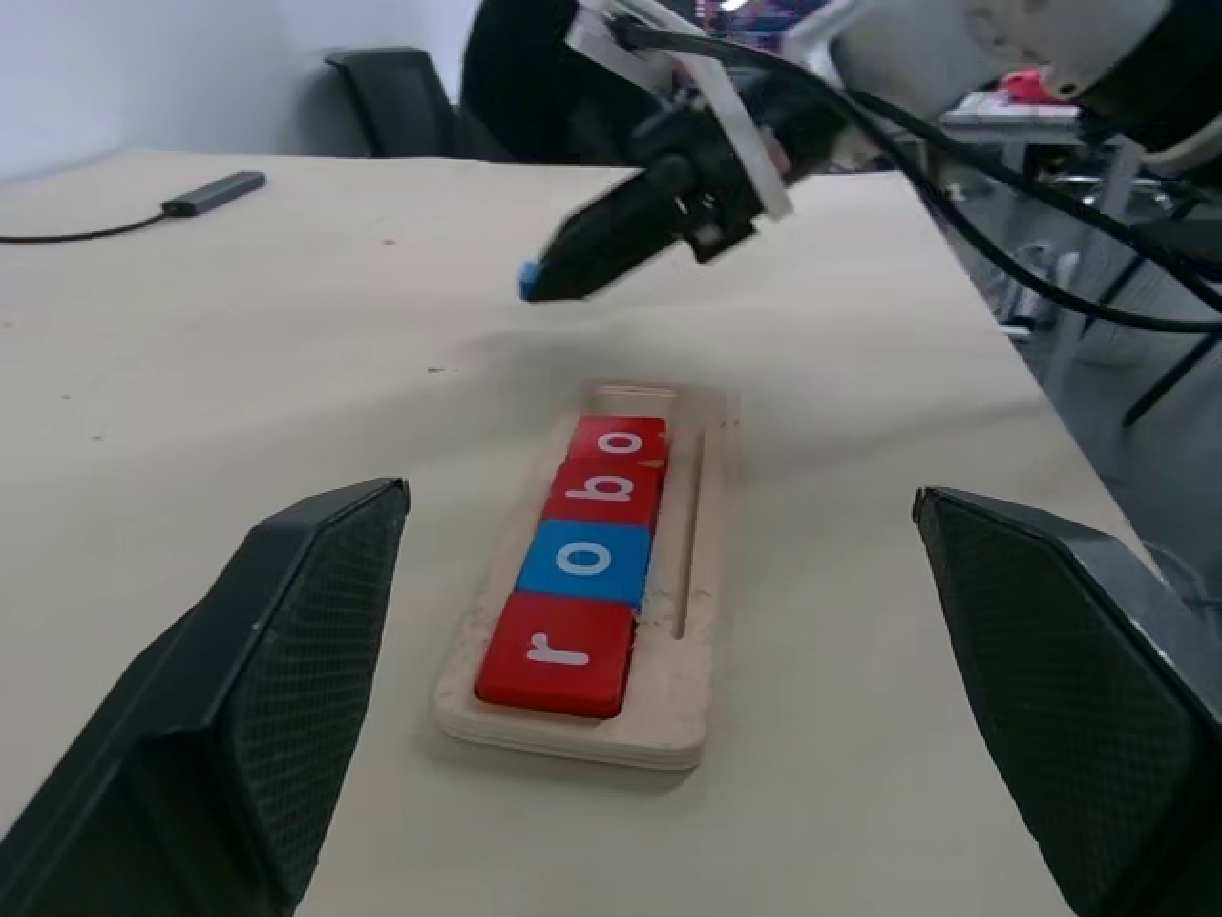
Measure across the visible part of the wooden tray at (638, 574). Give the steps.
True size ≈ 6.7 cm
Endpoints: (492, 562), (718, 582)
Size in the image = sqrt((718 - 492)^2 + (582 - 562)^2) = 227 px
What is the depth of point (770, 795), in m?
0.172
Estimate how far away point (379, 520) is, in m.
0.091
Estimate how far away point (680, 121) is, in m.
0.288
